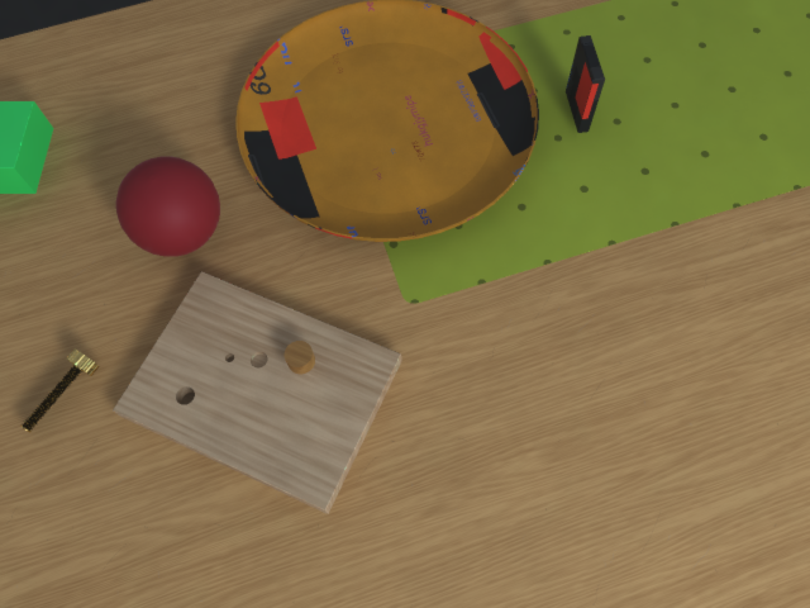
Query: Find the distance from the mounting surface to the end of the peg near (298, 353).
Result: 0.5 inches.
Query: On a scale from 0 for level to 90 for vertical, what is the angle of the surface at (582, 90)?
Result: 90°.
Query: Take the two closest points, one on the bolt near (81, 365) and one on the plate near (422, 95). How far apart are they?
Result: 6.2 inches.
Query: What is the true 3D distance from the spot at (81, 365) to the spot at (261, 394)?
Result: 4.6 inches.
